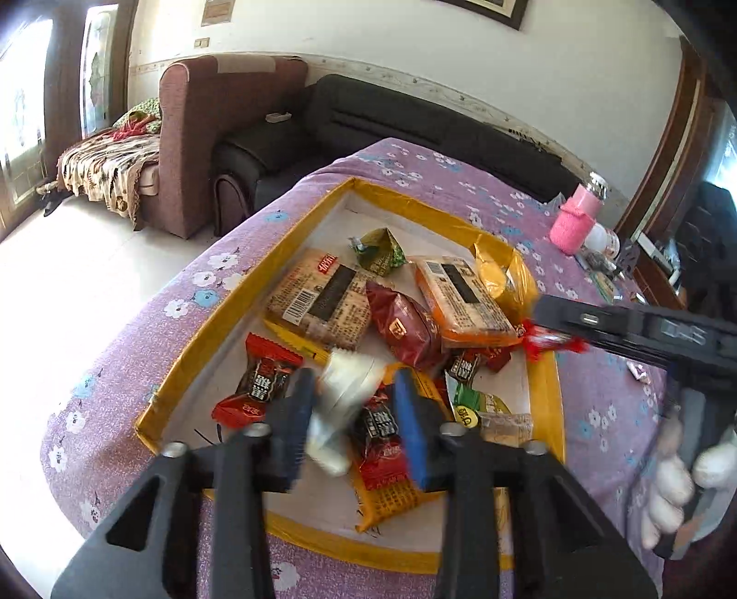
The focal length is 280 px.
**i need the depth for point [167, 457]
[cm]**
Depth: 5.9 cm.

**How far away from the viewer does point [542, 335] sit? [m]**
About 0.141 m.

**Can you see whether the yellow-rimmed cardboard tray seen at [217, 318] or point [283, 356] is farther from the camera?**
Point [283, 356] is the farther one.

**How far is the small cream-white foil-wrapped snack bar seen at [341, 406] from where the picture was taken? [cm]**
About 12.1 cm.

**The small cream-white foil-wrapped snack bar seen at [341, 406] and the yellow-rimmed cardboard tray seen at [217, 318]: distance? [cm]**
Around 8.0 cm, point to point.

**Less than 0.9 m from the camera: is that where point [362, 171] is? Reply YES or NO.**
YES

